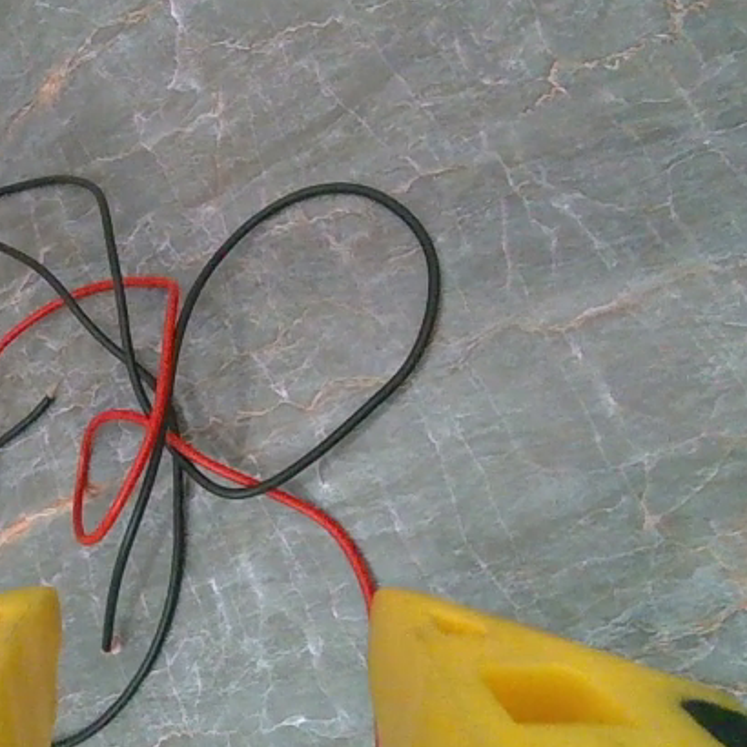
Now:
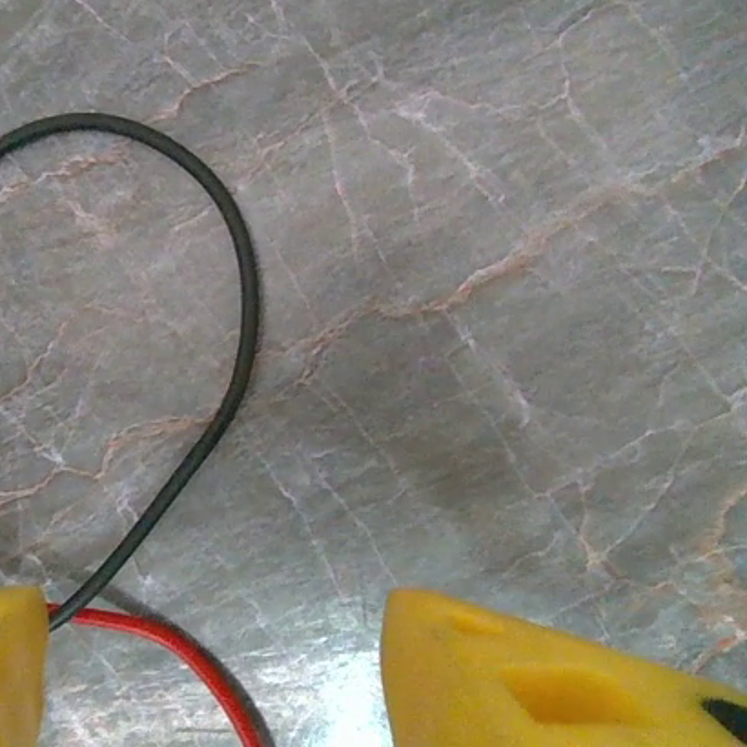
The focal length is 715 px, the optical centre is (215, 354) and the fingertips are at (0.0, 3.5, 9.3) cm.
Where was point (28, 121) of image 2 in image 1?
[313, 184]
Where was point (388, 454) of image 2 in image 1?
[508, 423]
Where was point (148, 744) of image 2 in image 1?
[299, 603]
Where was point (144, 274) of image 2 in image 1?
[367, 284]
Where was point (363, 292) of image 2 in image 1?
[509, 313]
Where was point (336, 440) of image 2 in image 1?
[473, 407]
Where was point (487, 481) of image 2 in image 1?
[576, 452]
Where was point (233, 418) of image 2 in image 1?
[403, 384]
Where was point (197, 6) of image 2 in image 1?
[432, 129]
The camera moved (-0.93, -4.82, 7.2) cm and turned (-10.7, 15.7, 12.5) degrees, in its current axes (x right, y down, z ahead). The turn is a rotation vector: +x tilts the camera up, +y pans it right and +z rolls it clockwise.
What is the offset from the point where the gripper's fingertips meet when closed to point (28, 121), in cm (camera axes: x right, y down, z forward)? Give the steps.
Match in image 1: (313, 184)
Lens distortion: small
With the camera's turn undone = (313, 184) rotated by (10.7, -15.7, -12.5) degrees = (59, 36)
Disparity in y = 36 - 121 = -85 px
Pixels from centre = 36 - 354 = -318 px
Depth = (focal length · move down - pixels from centre · move ahead) / disparity = (715 · (-4.82) - (-318) · 7.2) / (-85) = (-3446.3 - (-2289.6)) / (-85) = -1156.7 / (-85) = 13.6 cm
Right of the camera = (x - centre x) · depth / focal length = (28 - 215) · 13.6 / 715 = -3.6 cm
Down from the camera = (y - centre y) · depth / focal length = (121 - 354) · 13.6 / 715 = -4.4 cm
From the fingertips = (right, down, depth) - fingertips = (-3.6, -4.4, 13.6) - (0.0, 3.5, 9.3) = (-3.6, -7.9, 4.3) cm
Between the fingers? no
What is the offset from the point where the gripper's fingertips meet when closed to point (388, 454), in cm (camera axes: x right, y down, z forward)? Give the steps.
Match in image 1: (508, 423)
Lens distortion: small
With the camera's turn undone = (508, 423) rotated by (10.7, -15.7, -12.5) degrees = (293, 249)
Disparity in y = 249 - 454 = -205 px
Pixels from centre = 249 - 354 = -105 px
Depth = (focal length · move down - pixels from centre · move ahead) / disparity = (715 · (-4.82) - (-105) · 7.2) / (-205) = (-3446.3 - (-756)) / (-205) = -2690.3 / (-205) = 13.1 cm
Right of the camera = (x - centre x) · depth / focal length = (388 - 215) · 13.1 / 715 = 3.2 cm
Down from the camera = (y - centre y) · depth / focal length = (454 - 354) · 13.1 / 715 = 1.8 cm
From the fingertips = (right, down, depth) - fingertips = (3.2, 1.8, 13.1) - (0.0, 3.5, 9.3) = (3.2, -1.7, 3.8) cm
Between the fingers? no
